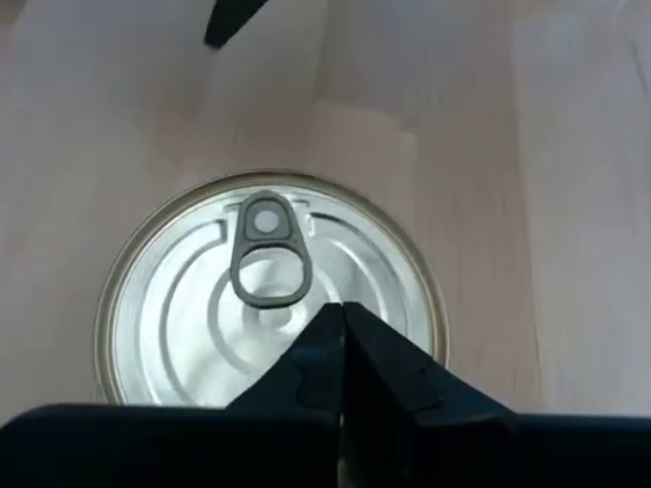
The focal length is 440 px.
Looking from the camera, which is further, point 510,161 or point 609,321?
point 510,161

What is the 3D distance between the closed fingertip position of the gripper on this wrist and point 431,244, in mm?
68

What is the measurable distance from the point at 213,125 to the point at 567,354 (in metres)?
0.154

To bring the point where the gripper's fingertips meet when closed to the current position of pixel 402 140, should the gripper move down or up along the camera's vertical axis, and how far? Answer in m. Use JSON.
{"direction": "up", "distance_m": 0.063}

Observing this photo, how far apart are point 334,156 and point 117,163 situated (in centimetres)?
8.3

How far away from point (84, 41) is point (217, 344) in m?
0.147

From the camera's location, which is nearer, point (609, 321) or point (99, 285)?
point (99, 285)

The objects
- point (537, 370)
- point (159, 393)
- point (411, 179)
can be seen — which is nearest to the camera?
point (159, 393)

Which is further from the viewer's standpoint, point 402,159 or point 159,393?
point 402,159

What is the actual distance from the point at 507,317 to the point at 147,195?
135 mm

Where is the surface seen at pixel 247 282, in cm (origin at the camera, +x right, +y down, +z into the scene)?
(-2.4, 1.2, 13.1)

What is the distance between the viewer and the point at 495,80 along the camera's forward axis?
205mm

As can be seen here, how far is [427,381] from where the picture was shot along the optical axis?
0.068 m

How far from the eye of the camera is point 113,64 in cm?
17.9

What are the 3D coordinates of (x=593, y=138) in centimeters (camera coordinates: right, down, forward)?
(11.6, -4.6, 19.8)

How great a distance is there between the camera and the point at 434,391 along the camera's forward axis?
2.56 inches

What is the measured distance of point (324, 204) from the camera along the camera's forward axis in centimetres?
13.0

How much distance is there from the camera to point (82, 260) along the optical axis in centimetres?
14.3

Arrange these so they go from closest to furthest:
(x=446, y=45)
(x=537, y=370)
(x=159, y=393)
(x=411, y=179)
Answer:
1. (x=159, y=393)
2. (x=537, y=370)
3. (x=411, y=179)
4. (x=446, y=45)

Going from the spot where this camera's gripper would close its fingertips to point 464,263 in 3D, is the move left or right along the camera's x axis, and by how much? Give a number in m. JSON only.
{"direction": "right", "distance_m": 0.047}

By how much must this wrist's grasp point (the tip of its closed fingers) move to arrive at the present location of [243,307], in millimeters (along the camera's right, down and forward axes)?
(-28, -1, 22)

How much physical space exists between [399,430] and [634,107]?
0.702 ft

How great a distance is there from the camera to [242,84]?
7.21 inches

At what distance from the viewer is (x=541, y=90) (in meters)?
0.206

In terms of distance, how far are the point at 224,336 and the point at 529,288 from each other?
4.31 inches

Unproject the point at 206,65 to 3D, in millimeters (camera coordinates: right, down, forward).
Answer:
(-51, -76, 185)

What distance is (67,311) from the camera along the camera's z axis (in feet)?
0.444
